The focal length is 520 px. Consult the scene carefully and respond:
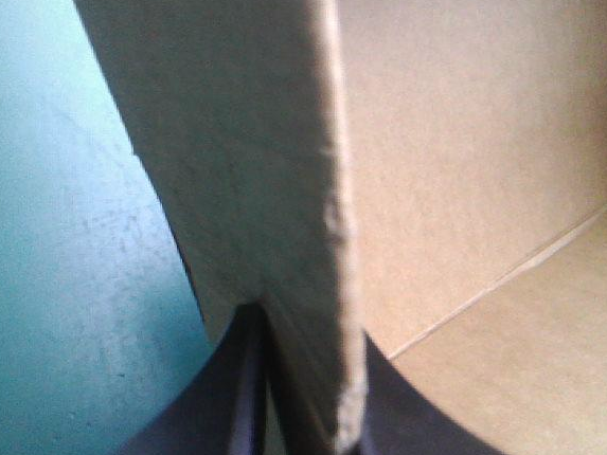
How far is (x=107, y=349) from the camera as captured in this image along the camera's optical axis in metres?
0.29

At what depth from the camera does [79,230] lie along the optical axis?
12.15 inches

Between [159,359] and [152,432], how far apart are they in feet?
0.80

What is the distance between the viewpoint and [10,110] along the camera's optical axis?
1.038 feet

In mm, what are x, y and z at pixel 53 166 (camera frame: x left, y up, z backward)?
(151, 37, -314)

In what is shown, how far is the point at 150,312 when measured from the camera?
309 mm

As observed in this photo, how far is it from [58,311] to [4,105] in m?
0.13

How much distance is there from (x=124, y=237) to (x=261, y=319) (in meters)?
0.23

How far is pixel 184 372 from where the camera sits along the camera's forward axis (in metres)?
0.30

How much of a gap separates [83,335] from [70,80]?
16.3 cm

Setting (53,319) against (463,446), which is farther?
(53,319)

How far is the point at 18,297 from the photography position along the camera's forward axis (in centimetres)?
28.8

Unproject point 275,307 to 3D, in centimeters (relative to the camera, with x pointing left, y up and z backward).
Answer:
(0.6, -1.6, -10.5)

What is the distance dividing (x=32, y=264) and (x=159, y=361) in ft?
0.29

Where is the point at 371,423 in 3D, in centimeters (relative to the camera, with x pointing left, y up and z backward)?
(-0.9, -2.6, -7.2)

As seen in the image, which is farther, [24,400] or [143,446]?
[24,400]

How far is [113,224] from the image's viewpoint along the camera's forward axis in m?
0.32

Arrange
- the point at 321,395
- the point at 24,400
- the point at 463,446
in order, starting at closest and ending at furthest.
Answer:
the point at 463,446 < the point at 321,395 < the point at 24,400

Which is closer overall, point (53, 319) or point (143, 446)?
point (143, 446)

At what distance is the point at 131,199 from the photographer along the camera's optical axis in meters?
0.32

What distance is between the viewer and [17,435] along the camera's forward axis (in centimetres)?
26.9

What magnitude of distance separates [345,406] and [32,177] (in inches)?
11.39

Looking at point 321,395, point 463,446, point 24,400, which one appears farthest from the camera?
point 24,400
